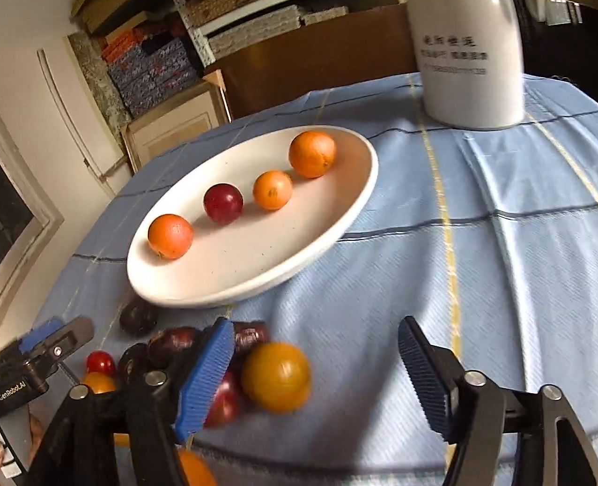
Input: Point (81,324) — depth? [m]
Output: It's roughly 0.153 m from the lens.
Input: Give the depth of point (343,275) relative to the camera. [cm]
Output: Looks like 19.5 cm.
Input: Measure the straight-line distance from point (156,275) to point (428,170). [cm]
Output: Around 27.1 cm, point to point.
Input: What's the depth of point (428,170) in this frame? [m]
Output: Roughly 0.245 m.
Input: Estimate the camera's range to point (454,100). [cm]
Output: The camera is 26.4 cm from point (454,100).
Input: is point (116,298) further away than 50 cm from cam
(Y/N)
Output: N
